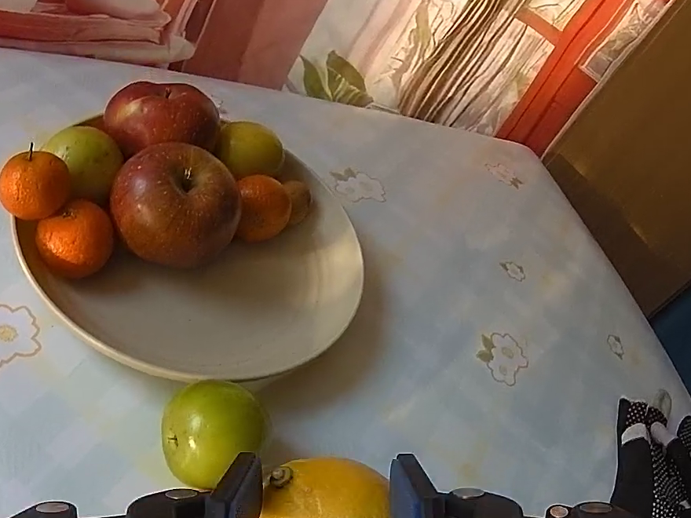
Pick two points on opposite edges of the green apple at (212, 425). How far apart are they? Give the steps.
Actual size: about 4.5 cm
Edge pixels: (167, 463), (251, 393)
Size in pixels = sqrt((251 - 167)^2 + (463 - 393)^2) = 109 px
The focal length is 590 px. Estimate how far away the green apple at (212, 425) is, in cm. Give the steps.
Distance from the camera = focal length * actual size / size in pixels = 590 * 4.5 / 109 = 24.4 cm
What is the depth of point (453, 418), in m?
0.337
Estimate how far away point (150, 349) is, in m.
0.273
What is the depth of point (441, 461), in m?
0.315
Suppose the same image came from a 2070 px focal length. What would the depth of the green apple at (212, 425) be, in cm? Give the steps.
Distance from the camera = focal length * actual size / size in pixels = 2070 * 4.5 / 109 = 85.5 cm
